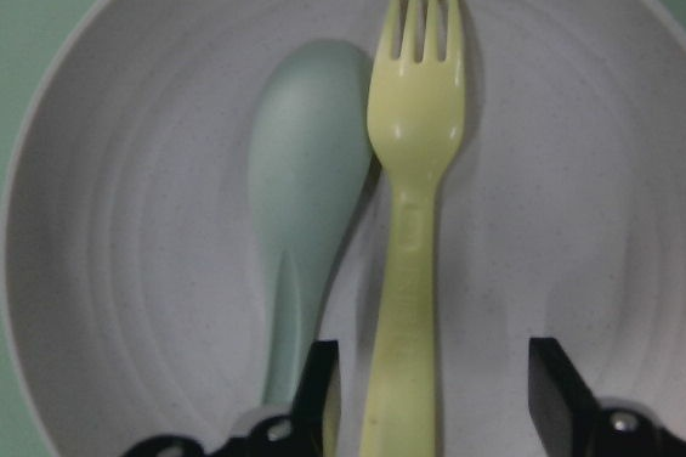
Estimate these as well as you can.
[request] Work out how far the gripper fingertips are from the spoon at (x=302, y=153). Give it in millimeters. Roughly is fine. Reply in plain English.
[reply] 72 millimeters.
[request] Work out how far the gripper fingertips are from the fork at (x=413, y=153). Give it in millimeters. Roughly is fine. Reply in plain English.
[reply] 62 millimeters.
